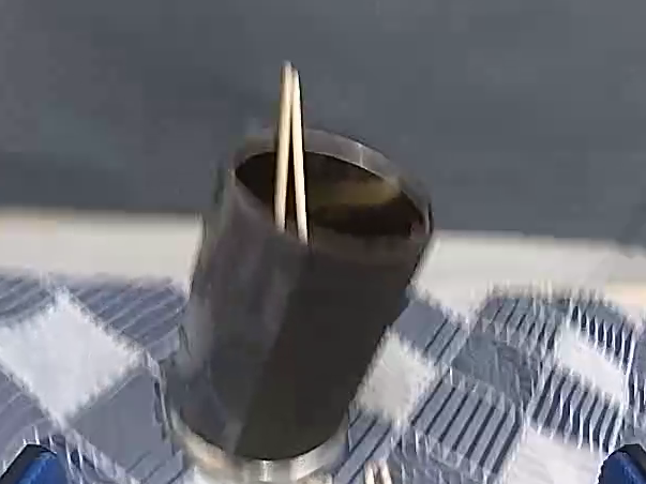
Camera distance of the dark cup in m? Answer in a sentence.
The range from the camera to the dark cup is 0.290 m.
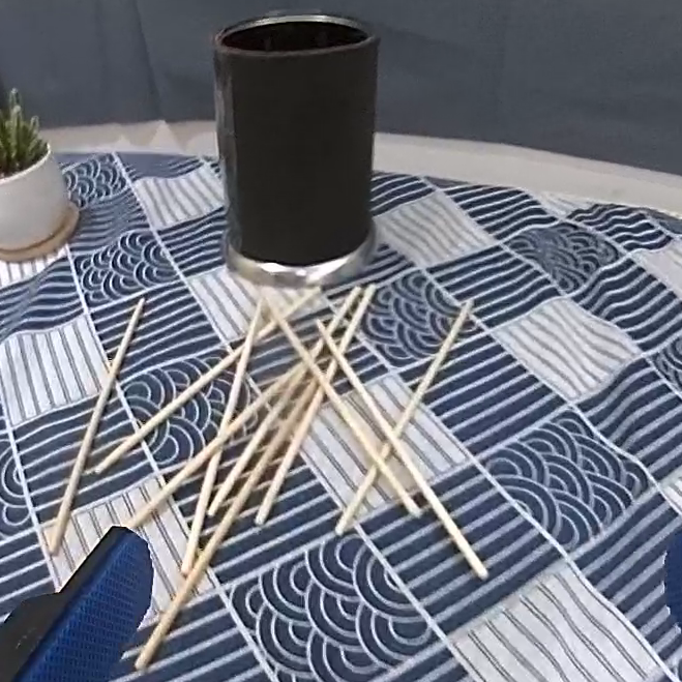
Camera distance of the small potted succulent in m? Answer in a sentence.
The range from the camera to the small potted succulent is 0.406 m.
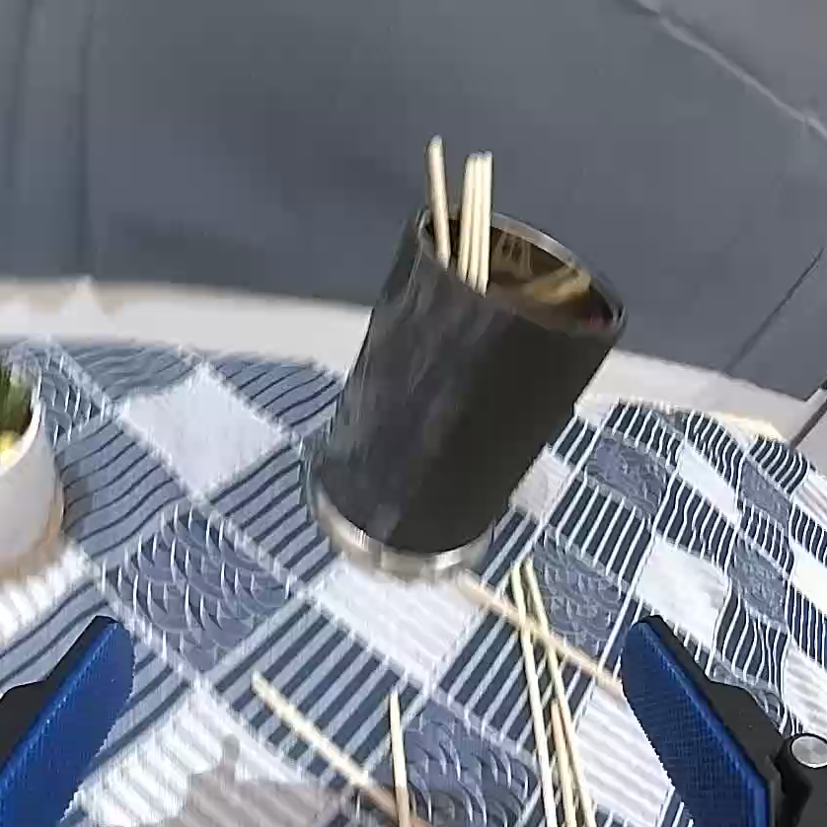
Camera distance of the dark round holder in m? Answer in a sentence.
The range from the camera to the dark round holder is 0.242 m.
